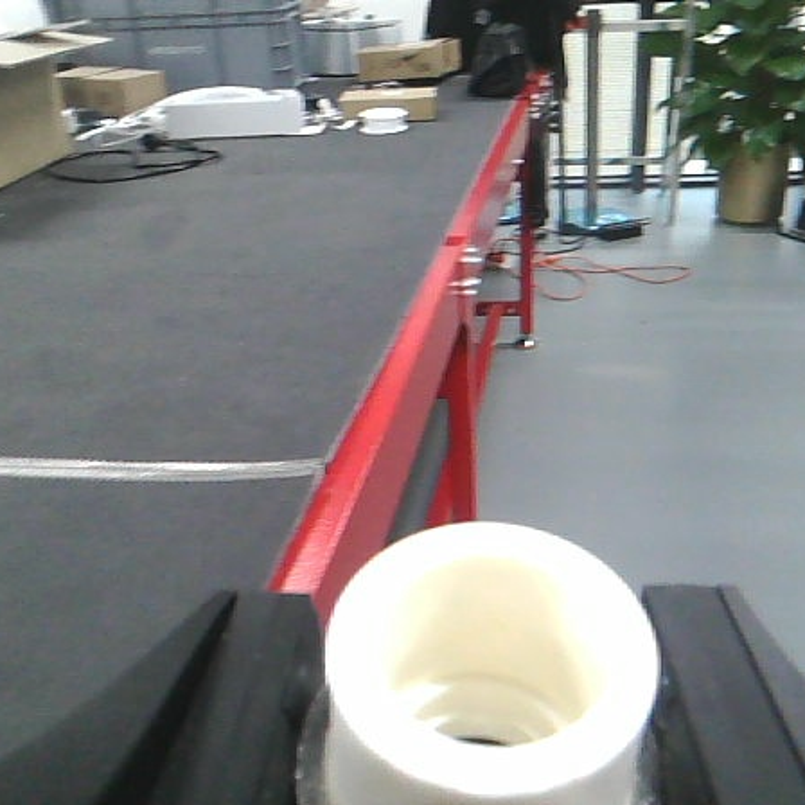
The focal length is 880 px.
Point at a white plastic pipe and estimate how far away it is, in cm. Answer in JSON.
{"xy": [484, 633], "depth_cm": 11.6}
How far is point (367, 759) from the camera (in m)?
0.086
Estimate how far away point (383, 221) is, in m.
1.425
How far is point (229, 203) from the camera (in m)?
1.574
